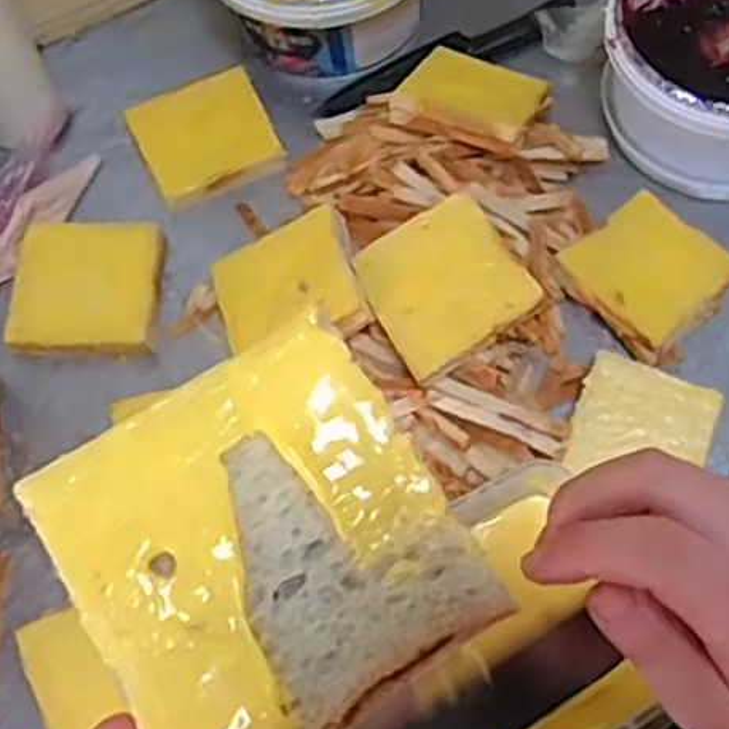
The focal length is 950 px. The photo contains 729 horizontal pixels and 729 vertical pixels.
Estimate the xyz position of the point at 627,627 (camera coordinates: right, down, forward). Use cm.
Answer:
(7.6, 7.6, 26.8)

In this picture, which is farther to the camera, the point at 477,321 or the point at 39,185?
the point at 39,185

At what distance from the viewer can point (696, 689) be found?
269 mm

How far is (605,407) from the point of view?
68.8 cm

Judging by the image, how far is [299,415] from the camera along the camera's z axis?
0.292 meters

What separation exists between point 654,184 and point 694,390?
211 mm

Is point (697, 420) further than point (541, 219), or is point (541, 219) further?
point (541, 219)

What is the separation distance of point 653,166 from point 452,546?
603 mm

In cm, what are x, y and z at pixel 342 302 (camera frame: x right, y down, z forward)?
(-1.4, -4.5, 69.3)

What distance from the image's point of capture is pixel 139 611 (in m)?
0.278

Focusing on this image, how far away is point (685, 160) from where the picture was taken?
0.787 m

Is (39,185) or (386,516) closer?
(386,516)

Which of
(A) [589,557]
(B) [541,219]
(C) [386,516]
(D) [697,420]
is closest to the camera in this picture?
(A) [589,557]

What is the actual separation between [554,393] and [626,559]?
0.482 meters

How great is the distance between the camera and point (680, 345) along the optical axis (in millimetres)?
711

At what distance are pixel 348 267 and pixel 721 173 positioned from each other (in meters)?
0.339

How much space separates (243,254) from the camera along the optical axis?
0.747 meters

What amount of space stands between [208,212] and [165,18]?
10.08 inches

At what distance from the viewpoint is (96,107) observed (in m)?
0.960

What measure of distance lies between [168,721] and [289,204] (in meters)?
0.592

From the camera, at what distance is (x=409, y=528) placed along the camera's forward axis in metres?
0.285

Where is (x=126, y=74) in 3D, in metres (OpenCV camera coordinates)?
(-0.229, -0.286, 0.962)

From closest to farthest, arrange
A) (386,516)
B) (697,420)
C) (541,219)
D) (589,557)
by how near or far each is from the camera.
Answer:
(589,557) < (386,516) < (697,420) < (541,219)
